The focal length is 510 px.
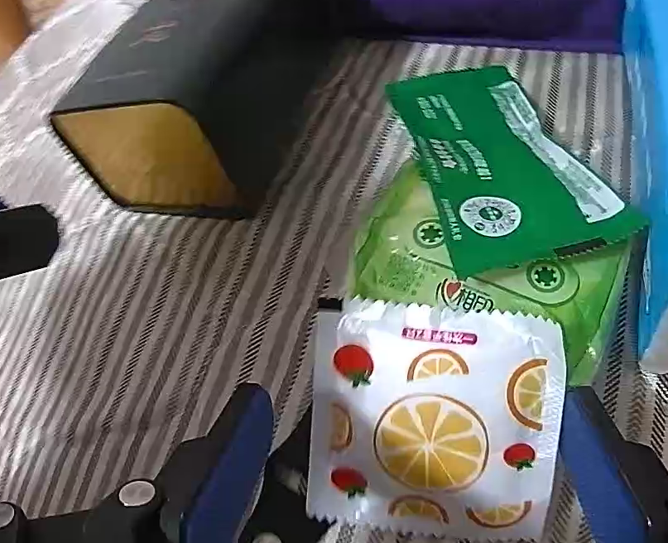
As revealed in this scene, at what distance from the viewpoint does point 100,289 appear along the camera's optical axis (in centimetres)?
20.2

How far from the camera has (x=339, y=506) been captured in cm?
12.8

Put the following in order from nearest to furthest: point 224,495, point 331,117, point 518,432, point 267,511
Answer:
point 224,495 → point 518,432 → point 267,511 → point 331,117

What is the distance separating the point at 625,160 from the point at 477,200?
0.075 meters

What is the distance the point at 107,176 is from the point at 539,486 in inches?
7.70

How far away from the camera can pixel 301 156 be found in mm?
206

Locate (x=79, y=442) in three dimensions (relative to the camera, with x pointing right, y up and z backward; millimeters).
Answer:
(-98, -64, -168)

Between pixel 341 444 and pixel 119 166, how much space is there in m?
0.138

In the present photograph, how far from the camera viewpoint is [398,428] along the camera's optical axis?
0.121m

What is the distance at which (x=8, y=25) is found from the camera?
0.747 m

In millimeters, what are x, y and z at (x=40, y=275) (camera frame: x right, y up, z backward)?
(-144, -2, -220)

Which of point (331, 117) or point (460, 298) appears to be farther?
point (331, 117)

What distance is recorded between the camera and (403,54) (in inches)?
8.89

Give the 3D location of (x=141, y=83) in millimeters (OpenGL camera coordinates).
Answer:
(-67, 62, -157)

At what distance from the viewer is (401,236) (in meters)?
0.139

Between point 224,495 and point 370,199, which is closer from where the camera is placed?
point 224,495

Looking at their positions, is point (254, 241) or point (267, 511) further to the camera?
point (254, 241)

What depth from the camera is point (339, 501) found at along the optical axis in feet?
0.421

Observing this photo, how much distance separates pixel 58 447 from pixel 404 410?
0.459ft

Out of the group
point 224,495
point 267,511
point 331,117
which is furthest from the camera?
point 331,117

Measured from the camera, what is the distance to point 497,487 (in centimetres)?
11.3

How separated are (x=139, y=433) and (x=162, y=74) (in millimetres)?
121

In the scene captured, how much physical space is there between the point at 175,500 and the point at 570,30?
0.228 m
